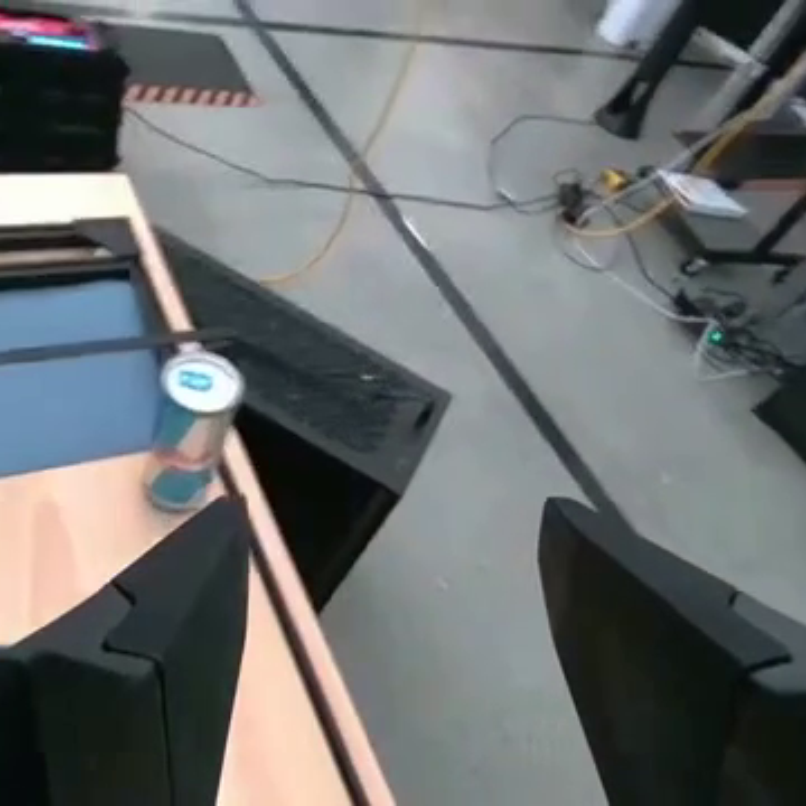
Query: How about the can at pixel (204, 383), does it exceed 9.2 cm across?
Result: No
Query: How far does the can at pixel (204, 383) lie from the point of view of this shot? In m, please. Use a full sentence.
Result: Along the camera's viewing axis, the can at pixel (204, 383) is 0.485 m out.
